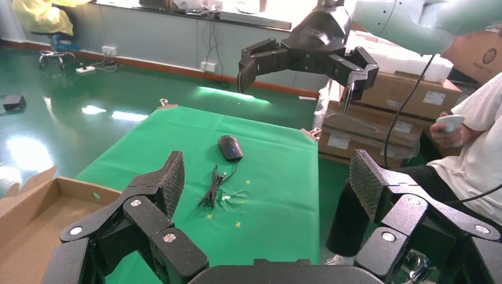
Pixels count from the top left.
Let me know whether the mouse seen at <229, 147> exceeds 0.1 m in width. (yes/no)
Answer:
No.
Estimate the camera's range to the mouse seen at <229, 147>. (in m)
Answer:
The depth is 0.753 m.
